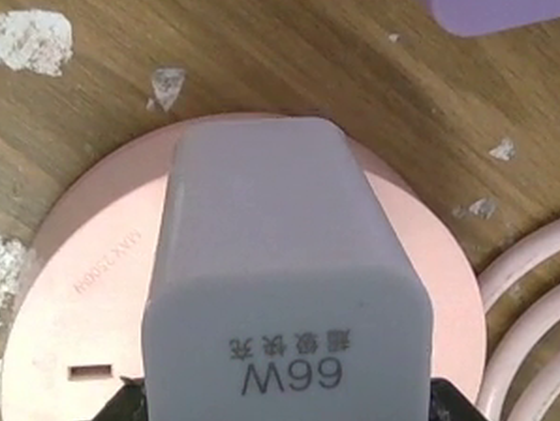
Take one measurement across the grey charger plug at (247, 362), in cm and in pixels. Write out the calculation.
Physical span: about 2.7 cm
Edges: (145, 362), (429, 362)
Apparent span = 429 - 145 = 284 px
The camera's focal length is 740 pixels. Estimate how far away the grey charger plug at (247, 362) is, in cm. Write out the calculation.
Distance = focal length * physical span / apparent span = 740 * 2.7 / 284 = 7.0 cm
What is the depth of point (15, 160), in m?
0.154
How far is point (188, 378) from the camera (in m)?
0.069
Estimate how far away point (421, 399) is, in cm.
7.3
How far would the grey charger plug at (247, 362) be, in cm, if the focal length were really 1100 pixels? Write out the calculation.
Distance = focal length * physical span / apparent span = 1100 * 2.7 / 284 = 10.5 cm
